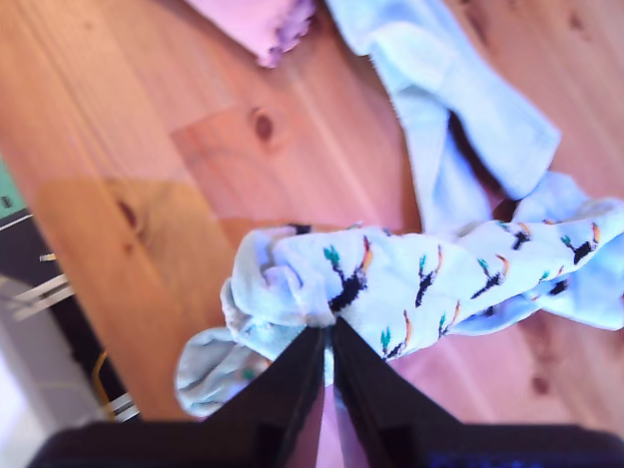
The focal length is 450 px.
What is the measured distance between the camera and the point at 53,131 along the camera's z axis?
0.861ft

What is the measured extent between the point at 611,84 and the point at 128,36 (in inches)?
13.80

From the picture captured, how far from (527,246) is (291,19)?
198 mm

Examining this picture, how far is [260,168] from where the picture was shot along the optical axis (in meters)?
0.282

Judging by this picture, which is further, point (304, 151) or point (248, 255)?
point (304, 151)

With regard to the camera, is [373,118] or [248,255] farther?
[373,118]

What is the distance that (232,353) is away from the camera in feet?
0.805

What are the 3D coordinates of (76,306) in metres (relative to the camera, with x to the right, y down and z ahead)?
(-0.128, 0.040, 0.249)

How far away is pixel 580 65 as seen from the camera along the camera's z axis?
1.130 ft

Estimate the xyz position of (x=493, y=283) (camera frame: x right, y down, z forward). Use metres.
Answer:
(0.093, 0.026, 0.231)

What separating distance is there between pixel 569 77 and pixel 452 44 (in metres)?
0.123

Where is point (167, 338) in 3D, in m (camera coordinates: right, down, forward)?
(-0.081, 0.059, 0.255)

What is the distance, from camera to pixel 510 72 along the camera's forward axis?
0.331 metres

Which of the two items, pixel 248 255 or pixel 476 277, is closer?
pixel 248 255

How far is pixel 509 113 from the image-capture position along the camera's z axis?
0.300m

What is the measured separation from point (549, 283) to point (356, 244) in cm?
19.5

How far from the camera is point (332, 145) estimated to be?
0.964 ft

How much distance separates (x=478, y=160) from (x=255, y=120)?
15.3cm

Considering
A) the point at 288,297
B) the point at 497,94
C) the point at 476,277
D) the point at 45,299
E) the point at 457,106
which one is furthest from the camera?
the point at 497,94

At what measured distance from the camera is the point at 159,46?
0.928 ft

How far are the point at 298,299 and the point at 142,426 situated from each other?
63 mm

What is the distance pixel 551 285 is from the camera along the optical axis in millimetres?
283

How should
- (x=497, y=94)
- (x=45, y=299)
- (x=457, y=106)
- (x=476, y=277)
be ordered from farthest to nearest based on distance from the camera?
(x=497, y=94)
(x=457, y=106)
(x=45, y=299)
(x=476, y=277)
